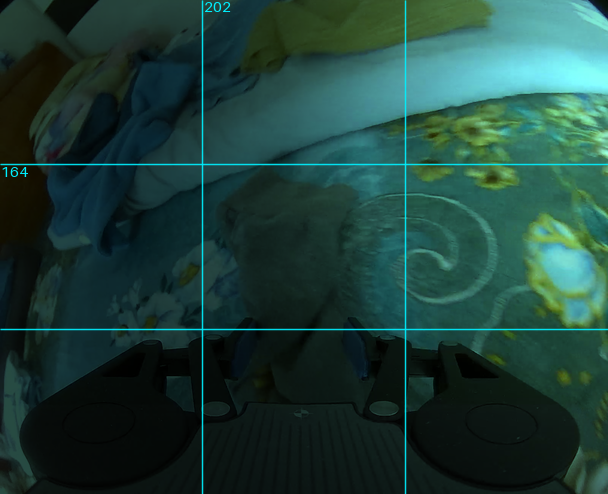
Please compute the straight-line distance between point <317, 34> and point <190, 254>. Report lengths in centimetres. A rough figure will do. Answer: 29
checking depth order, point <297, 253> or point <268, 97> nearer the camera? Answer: point <297, 253>
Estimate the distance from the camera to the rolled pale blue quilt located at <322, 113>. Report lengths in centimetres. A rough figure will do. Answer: 26
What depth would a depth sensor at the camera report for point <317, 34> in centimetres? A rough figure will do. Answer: 25
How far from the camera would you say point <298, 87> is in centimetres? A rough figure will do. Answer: 27
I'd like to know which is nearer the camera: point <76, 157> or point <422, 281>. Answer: point <422, 281>
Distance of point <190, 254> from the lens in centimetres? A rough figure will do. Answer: 30
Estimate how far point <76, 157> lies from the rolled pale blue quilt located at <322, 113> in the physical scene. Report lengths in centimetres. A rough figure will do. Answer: 39
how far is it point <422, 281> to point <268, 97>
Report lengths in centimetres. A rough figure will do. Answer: 25
